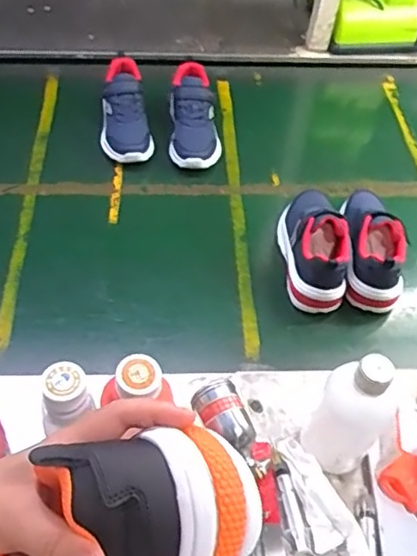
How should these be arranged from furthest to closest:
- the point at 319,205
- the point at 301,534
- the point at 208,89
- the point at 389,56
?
the point at 389,56
the point at 208,89
the point at 319,205
the point at 301,534

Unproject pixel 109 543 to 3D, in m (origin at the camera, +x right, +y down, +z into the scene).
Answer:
(-0.043, 0.116, 0.253)

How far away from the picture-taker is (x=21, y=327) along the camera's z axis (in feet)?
2.66

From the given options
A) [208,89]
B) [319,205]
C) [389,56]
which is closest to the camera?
[319,205]

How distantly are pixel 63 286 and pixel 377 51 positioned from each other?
2.915 feet

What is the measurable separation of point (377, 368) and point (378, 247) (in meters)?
0.35

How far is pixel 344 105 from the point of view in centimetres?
143.3

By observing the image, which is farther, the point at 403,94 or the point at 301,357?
the point at 403,94

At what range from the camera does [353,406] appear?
1.987 ft

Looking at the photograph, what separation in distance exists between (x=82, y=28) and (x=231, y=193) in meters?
0.59

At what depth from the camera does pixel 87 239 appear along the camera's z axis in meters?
0.92

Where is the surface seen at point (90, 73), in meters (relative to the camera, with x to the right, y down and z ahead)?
(-0.240, -0.414, 1.197)

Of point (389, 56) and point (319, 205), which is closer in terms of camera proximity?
point (319, 205)

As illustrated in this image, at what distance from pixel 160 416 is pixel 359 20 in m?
1.19

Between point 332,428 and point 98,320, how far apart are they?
1.187ft

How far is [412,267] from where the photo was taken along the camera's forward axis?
956mm

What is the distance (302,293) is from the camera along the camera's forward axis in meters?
0.85

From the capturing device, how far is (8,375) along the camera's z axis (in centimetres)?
73.9

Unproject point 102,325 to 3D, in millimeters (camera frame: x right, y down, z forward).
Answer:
(-150, 67, 823)

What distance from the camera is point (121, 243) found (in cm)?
91.7

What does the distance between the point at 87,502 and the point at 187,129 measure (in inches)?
34.42

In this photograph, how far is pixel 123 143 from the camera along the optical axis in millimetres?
1015

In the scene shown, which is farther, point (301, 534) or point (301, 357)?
point (301, 357)
